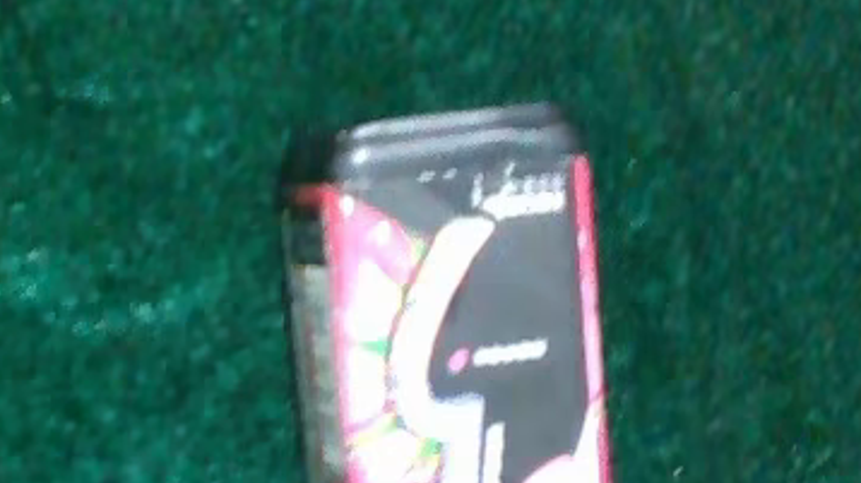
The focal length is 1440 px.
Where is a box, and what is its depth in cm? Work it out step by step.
Location: (462, 378)
Edge pixels: (297, 390), (601, 363)
Size in pixels = √((601 - 297)² + (390 - 363)²) = 305 px
Real size ≈ 5.0 cm
Depth = focal length · real size / size in pixels = 1440 · 5.0 / 305 = 23.6 cm
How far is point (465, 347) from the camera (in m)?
0.216
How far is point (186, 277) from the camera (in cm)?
24.8
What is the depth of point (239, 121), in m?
0.247
